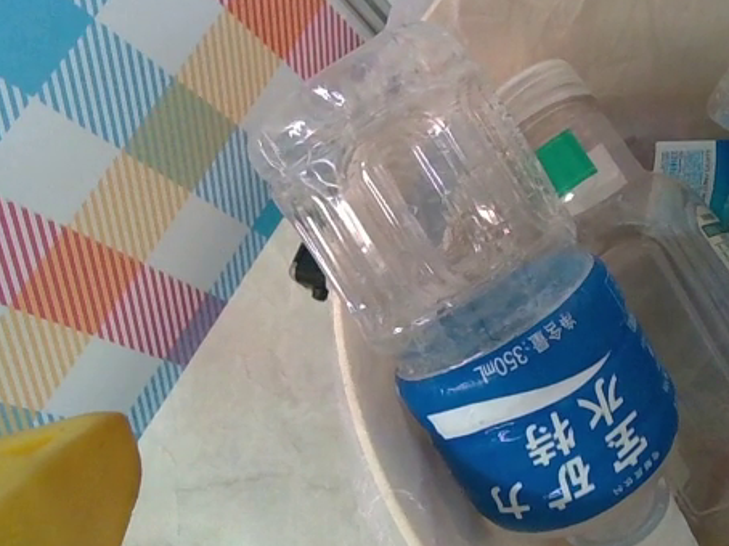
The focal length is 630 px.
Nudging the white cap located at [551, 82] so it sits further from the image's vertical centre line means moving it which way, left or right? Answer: Right
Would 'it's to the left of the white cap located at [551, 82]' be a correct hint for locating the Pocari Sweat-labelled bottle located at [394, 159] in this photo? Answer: Yes
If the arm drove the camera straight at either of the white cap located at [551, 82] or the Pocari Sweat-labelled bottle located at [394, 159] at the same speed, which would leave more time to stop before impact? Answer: The white cap
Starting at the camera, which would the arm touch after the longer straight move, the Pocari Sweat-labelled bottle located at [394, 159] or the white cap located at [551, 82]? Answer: The white cap
